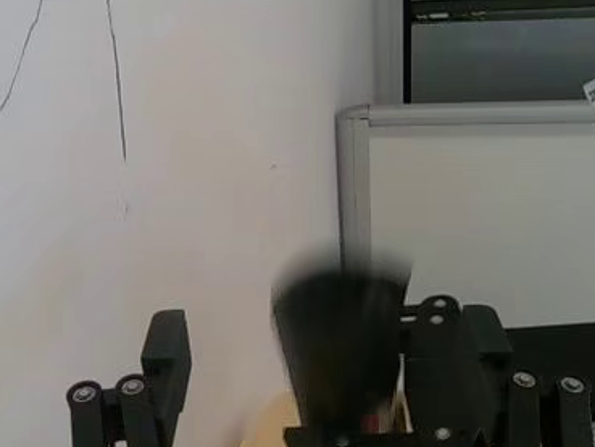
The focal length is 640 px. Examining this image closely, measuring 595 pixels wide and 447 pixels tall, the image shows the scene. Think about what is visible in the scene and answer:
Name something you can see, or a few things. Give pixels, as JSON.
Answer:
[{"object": "bag", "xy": [337, 349]}]

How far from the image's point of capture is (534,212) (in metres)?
0.778

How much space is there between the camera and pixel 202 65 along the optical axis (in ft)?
1.321

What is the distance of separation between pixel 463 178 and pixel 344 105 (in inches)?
8.16

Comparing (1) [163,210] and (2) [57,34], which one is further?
(1) [163,210]

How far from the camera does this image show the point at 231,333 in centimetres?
47.7

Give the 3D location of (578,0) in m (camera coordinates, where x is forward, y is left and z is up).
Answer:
(1.150, -0.504, 0.399)

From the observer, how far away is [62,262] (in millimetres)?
276

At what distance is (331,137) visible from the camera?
78.4cm

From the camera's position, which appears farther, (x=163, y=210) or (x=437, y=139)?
(x=437, y=139)

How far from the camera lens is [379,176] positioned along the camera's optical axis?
795 mm

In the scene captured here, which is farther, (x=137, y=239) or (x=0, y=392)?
(x=137, y=239)

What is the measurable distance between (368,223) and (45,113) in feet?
1.938

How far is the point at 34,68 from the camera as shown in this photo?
0.817 ft

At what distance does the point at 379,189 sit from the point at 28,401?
59.4 cm

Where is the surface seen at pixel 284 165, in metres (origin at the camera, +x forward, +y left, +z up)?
(0.604, 0.012, 0.054)

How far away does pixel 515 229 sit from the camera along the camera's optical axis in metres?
0.788

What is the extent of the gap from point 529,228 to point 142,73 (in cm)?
59.0
